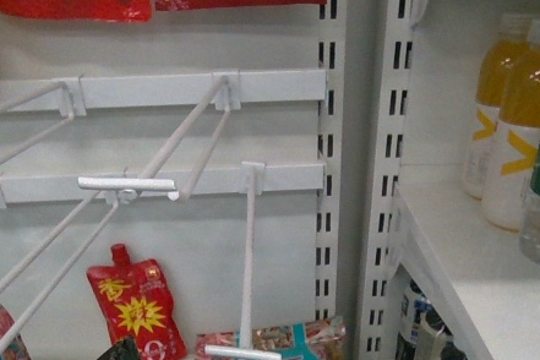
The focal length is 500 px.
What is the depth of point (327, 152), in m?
0.568
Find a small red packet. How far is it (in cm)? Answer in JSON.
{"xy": [132, 293], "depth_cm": 60.9}
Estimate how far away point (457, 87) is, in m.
0.528
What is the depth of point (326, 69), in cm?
51.9
